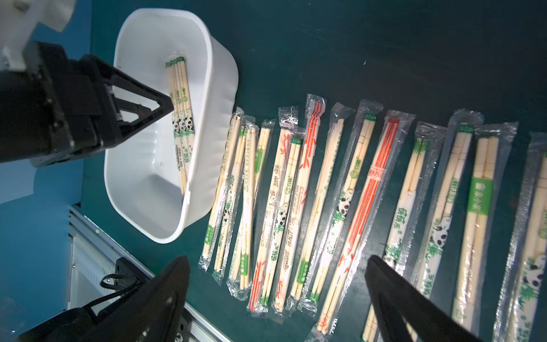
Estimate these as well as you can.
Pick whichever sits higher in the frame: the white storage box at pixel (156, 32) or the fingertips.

the white storage box at pixel (156, 32)

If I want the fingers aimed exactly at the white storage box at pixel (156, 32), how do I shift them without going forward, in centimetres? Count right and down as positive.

[-15.4, -11.8]

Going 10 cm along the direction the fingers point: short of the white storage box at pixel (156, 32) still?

yes

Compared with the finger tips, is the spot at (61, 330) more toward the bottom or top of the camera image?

bottom

